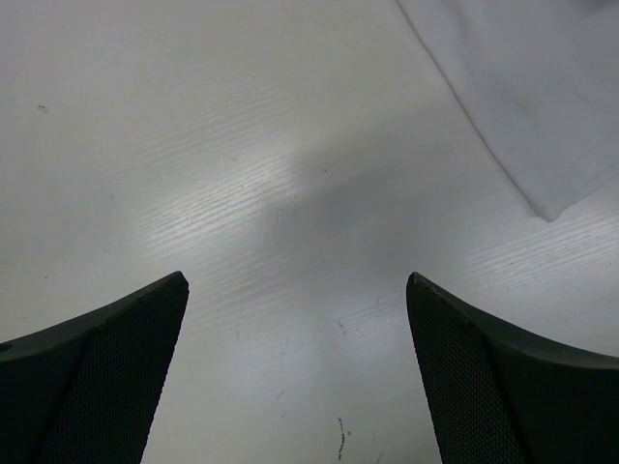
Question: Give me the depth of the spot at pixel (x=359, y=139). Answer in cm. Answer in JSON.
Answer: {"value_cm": 28.7}

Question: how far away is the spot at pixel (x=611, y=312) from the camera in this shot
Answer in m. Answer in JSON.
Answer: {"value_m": 0.309}

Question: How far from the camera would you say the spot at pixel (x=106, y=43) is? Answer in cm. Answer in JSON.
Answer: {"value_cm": 27.5}

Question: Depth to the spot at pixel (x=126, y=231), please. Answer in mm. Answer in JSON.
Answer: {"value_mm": 297}

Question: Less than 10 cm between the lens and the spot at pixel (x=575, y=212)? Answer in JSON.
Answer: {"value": false}

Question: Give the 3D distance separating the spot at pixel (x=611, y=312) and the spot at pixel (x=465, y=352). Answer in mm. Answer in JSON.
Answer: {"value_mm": 306}

